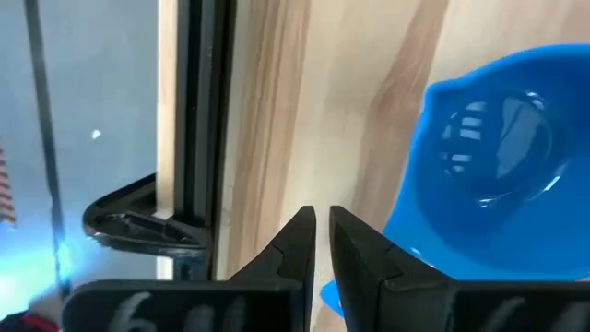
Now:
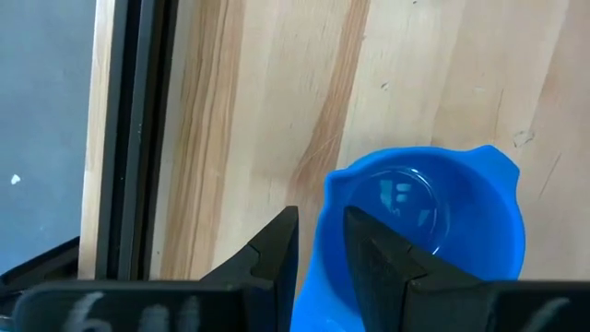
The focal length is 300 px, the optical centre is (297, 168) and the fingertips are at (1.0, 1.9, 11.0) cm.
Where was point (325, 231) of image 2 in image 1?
[419, 154]
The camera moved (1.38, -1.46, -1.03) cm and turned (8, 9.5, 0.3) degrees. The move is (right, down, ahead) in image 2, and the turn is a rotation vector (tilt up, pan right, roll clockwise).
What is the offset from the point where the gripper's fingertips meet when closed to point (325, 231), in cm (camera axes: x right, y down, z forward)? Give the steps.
In image 1: (419, 154)
Lens distortion: small
With the camera's turn undone = (419, 154) rotated by (-8, -9.5, -0.3) degrees = (364, 195)
Disparity in x = 364 - 325 = 39 px
Pixels from centre = 364 - 297 = 67 px
Depth = (focal length * move right - pixels from centre * move ahead) / disparity = (300 * 1.38 - 67 * (-1.03)) / 39 = (414 - (-69.01)) / 39 = 483.01 / 39 = 12.4 cm
Right of the camera = (x - centre x) * depth / focal length = (325 - 297) * 12.4 / 300 = 1.2 cm
Down from the camera = (y - centre y) * depth / focal length = (231 - 168) * 12.4 / 300 = 2.6 cm
Offset = (right, down, depth) - fingertips = (1.2, 2.6, 12.4) - (1.0, 1.9, 11.0) = (0.2, 0.7, 1.4) cm
Would the fingertips close on that exact spot? maybe
